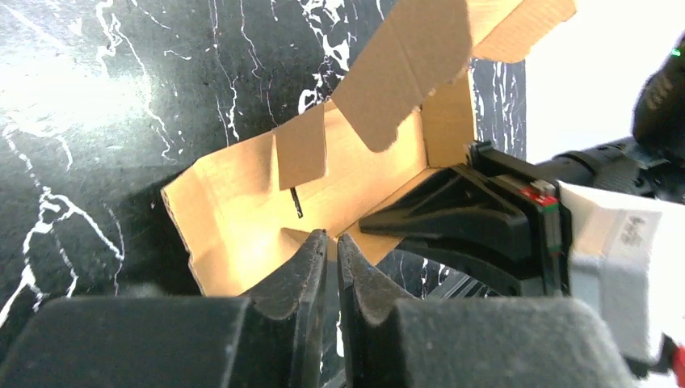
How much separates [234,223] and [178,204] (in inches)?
1.40

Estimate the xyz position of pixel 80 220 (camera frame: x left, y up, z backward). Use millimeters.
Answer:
(106, -10, -144)

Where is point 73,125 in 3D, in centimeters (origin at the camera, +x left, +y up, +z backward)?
(10.7, 2.9, -14.0)

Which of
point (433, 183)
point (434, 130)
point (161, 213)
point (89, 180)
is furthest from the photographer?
point (434, 130)

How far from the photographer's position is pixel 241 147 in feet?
0.648

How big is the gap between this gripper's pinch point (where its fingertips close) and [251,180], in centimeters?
7.6

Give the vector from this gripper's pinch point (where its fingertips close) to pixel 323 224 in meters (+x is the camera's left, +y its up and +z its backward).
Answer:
(0.007, -0.001, -0.100)

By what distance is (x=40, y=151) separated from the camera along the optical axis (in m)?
0.133

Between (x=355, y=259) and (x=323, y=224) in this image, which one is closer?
(x=355, y=259)

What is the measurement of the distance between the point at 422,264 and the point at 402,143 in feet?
0.437

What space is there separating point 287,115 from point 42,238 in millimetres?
139

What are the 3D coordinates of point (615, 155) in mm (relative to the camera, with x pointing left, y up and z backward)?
(-158, 24, -195)

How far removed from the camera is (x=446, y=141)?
321 mm

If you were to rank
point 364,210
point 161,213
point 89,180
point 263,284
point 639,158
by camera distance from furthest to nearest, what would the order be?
point 364,210 → point 639,158 → point 161,213 → point 89,180 → point 263,284

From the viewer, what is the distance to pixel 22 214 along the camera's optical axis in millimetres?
130

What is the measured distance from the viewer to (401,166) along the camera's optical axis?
0.316m

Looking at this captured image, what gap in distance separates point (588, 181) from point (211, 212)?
0.677 ft

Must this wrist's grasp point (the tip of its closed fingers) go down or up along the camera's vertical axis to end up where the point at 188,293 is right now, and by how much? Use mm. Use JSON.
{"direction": "down", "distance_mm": 32}

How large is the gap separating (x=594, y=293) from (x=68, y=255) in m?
0.200

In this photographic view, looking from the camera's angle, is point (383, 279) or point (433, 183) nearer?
point (383, 279)

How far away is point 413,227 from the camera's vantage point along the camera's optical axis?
227 mm

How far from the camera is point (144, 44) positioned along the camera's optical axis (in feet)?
0.516

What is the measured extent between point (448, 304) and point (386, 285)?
0.049m

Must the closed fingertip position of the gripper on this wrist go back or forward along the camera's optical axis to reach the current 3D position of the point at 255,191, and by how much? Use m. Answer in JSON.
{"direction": "forward", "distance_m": 0.057}

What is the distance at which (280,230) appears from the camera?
0.222 meters

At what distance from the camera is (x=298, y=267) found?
0.337 feet

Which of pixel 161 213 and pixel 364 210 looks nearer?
pixel 161 213
